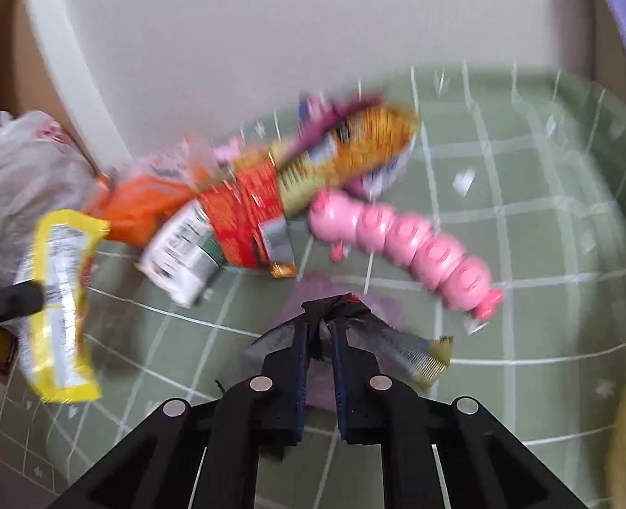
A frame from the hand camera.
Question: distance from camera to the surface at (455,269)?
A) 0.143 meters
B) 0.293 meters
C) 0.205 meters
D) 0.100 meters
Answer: A)

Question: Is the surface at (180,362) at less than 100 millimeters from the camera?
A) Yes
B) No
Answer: B)

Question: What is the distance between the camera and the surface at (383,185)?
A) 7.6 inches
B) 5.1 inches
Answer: A)

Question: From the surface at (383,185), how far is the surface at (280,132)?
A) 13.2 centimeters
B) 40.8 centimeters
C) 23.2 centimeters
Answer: A)

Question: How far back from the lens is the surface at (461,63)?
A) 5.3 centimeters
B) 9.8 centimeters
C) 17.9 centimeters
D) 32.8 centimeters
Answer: C)

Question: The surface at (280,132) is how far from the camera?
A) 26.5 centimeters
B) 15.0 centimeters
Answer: A)

